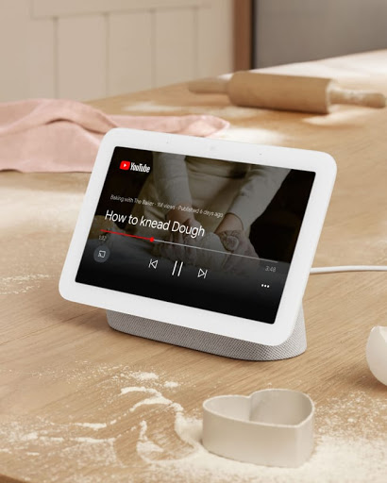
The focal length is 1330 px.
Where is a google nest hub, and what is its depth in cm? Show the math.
Position in the image: (201, 241)
Edge pixels: (75, 230), (314, 251)
Apparent size = √((314 − 75)² + (251 − 230)²) = 240 px
True size ≈ 17.4 cm
Depth = focal length × true size / apparent size = 1330 × 17.4 / 240 = 96.4 cm
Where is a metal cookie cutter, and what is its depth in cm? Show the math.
Position in the image: (260, 427)
Edge pixels: (203, 424), (312, 429)
Apparent size = √((312 − 203)² + (429 − 424)²) = 109 px
True size ≈ 6.6 cm
Depth = focal length × true size / apparent size = 1330 × 6.6 / 109 = 80.5 cm
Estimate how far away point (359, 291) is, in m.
1.09
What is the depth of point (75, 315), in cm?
102.7
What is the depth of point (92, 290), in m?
0.99
